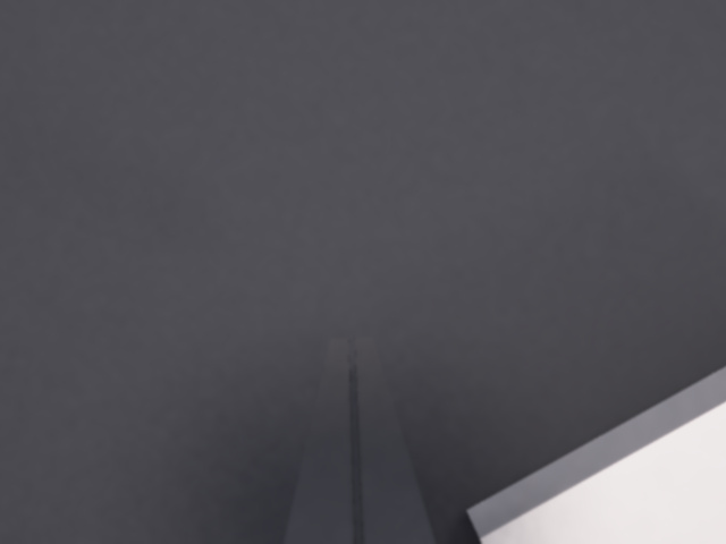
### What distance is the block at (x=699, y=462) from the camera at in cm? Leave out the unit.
10.1

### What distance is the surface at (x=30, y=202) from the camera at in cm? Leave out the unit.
14.2

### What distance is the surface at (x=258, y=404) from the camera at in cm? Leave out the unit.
13.0

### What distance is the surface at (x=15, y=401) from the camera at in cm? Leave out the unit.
13.4

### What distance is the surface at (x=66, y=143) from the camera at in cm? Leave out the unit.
14.4

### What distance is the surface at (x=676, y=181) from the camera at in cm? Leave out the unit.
13.3

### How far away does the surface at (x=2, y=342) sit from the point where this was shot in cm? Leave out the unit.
13.7

